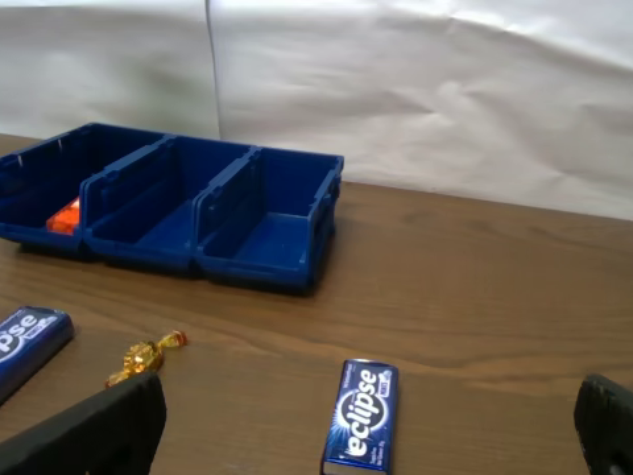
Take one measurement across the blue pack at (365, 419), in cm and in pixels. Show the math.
Real size ≈ 3.6 cm
Opposite edges: (333, 416), (393, 422)
Size in the image = √((393 - 333)² + (422 - 416)²) = 60 px
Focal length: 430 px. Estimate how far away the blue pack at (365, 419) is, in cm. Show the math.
Distance from the camera = focal length · real size / size in the image = 430 · 3.6 / 60 = 25.8 cm
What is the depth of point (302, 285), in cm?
36.8
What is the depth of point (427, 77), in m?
0.539
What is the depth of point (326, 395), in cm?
30.0
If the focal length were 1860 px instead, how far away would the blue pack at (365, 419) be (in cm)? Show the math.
Distance from the camera = focal length · real size / size in the image = 1860 · 3.6 / 60 = 111.6 cm
